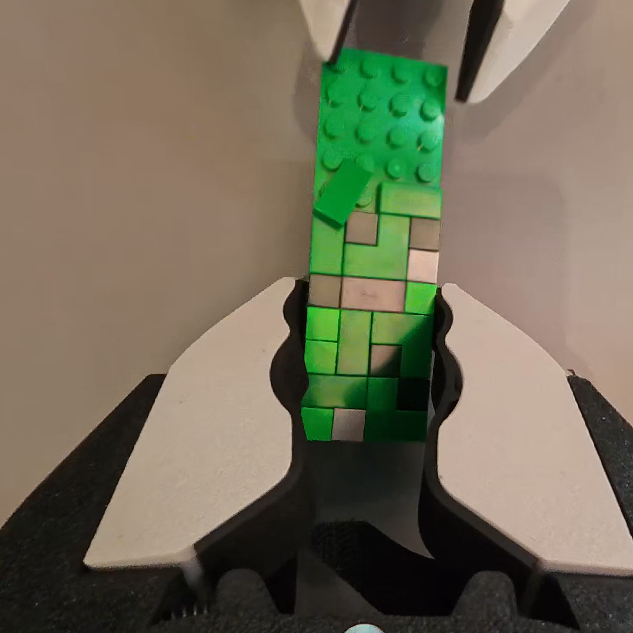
What's the range from the camera to the long green plate seen at (379, 222)?
Answer: approx. 119 millimeters
Is point (384, 193) farther from the camera than point (525, 223)? Return a boolean.
Answer: false
what is distance between the long green plate seen at (379, 222) and point (103, 2)
Answer: approx. 132 millimeters
Which one is less deep in the scene, point (500, 98) or point (333, 134)?
Answer: point (333, 134)
